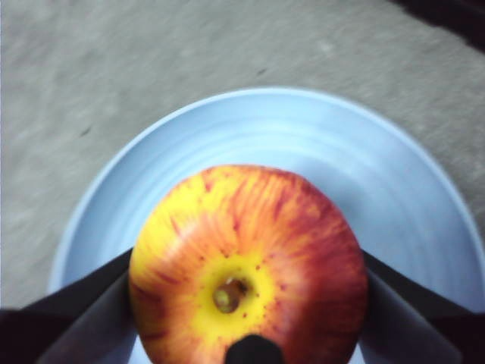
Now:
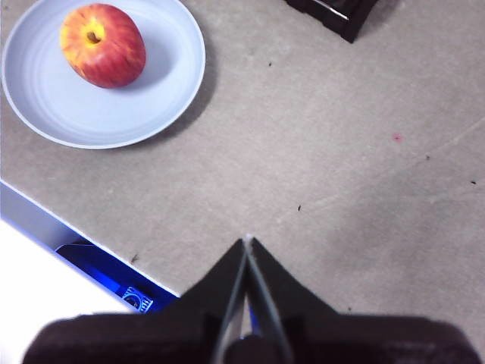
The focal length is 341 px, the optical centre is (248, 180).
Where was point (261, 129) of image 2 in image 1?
out of view
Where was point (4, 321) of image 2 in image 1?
out of view
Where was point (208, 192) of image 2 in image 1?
out of view
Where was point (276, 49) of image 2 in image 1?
out of view
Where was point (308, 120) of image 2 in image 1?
out of view
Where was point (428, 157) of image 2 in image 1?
out of view
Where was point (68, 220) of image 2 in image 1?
out of view
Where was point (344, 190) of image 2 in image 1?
out of view
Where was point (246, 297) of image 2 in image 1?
on the gripper
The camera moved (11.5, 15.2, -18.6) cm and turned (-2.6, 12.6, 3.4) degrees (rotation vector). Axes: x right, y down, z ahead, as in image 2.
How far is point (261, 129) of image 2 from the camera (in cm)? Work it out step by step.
In image 1: out of view, so can't triangulate
Depth ≈ 36.2 cm
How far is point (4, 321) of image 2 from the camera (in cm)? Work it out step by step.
In image 1: out of view, so can't triangulate
Depth ≈ 29.5 cm
